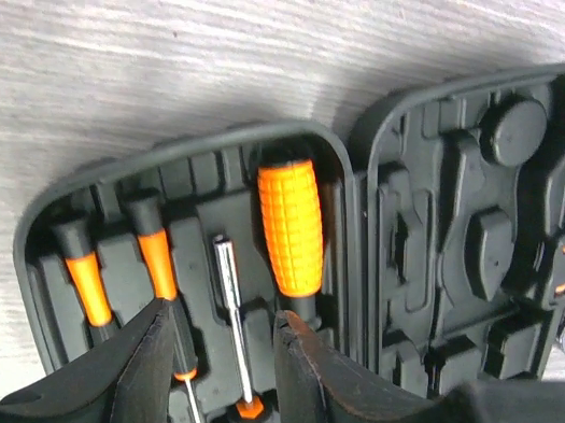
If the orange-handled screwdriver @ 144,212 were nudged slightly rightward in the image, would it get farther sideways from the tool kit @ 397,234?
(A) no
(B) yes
A
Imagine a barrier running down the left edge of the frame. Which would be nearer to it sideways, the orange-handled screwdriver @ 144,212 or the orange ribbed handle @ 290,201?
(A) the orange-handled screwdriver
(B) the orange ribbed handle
A
